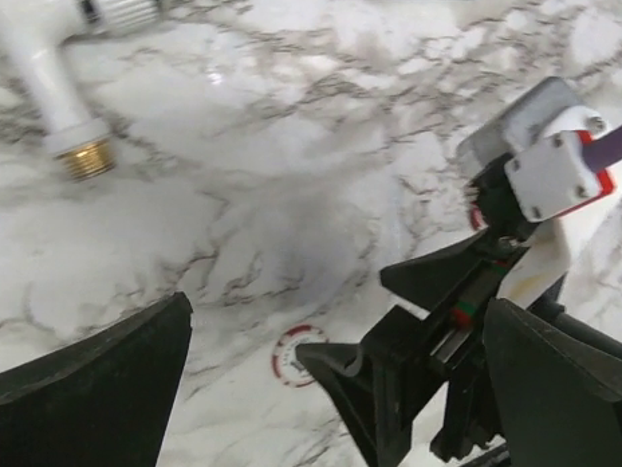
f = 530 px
The depth of the surface at column 284, row 215 is 31 centimeters.
The distance between the lens and the surface at column 519, row 82 is 38 centimeters.
The surface at column 355, row 301 is at a depth of 35 centimeters.
Comparing the surface at column 203, row 314 and the surface at column 81, row 175, the more distant object is the surface at column 203, row 314.
